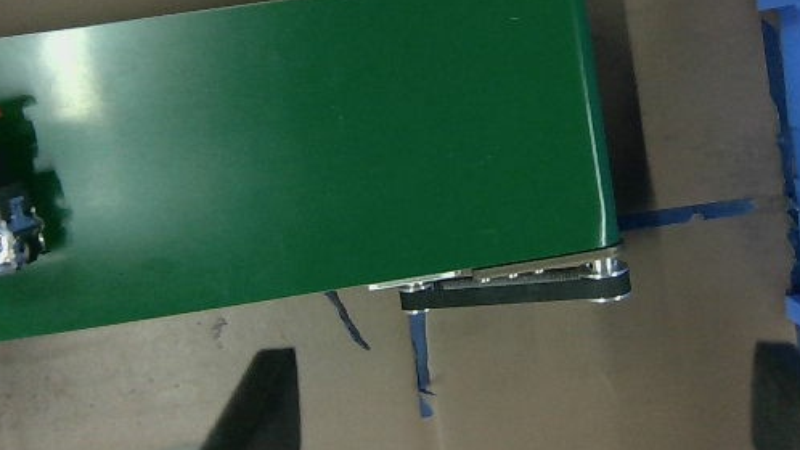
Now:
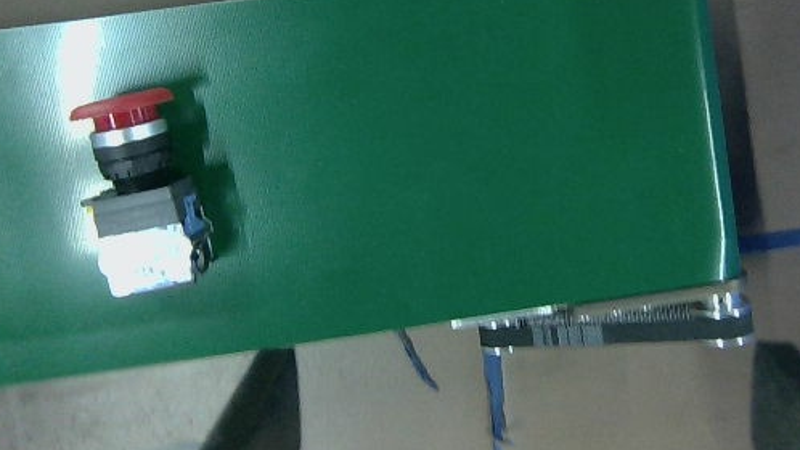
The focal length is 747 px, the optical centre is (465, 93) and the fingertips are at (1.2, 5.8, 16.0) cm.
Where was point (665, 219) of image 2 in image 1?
[552, 196]
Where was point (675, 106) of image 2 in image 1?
[559, 101]
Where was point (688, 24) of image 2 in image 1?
[570, 32]
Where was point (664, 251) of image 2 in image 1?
[550, 223]
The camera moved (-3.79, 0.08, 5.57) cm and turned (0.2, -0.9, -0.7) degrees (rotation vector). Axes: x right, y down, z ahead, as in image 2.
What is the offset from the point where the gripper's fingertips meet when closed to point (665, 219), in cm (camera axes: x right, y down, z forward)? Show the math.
Same point in image 1: (552, 196)
Lens distortion: small
Without the rotation = (552, 196) rotated by (-0.2, 0.9, 0.7) degrees = (563, 200)
Shift in x = 563 - 665 = -102 px
Pixels from centre = 563 - 465 = 98 px
Depth = (focal length * move right - pixels from centre * move ahead) / shift = (747 * (-3.79) - 98 * 5.57) / (-102) = (-2831.13 - 545.86) / (-102) = -3376.99 / (-102) = 33.1 cm
Right of the camera = (x - centre x) * depth / focal length = (665 - 465) * 33.1 / 747 = 8.9 cm
Down from the camera = (y - centre y) * depth / focal length = (219 - 93) * 33.1 / 747 = 5.6 cm
From the fingertips = (right, down, depth) - fingertips = (8.9, 5.6, 33.1) - (1.2, 5.8, 16.0) = (7.7, -0.2, 17.1) cm
Between the fingers? no
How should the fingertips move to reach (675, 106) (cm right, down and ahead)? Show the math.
Same point in image 1: (559, 101)
Lens distortion: small
Without the rotation = (559, 101) rotated by (-0.2, 0.9, 0.7) degrees = (571, 105)
Shift in x = 571 - 675 = -104 px
Pixels from centre = 571 - 465 = 106 px
Depth = (focal length * move right - pixels from centre * move ahead) / shift = (747 * (-3.79) - 106 * 5.57) / (-104) = (-2831.13 - 590.42) / (-104) = -3421.55 / (-104) = 32.9 cm
Right of the camera = (x - centre x) * depth / focal length = (675 - 465) * 32.9 / 747 = 9.2 cm
Down from the camera = (y - centre y) * depth / focal length = (106 - 93) * 32.9 / 747 = 0.6 cm
From the fingertips = (right, down, depth) - fingertips = (9.2, 0.6, 32.9) - (1.2, 5.8, 16.0) = (8.0, -5.2, 16.9) cm
Between the fingers? no
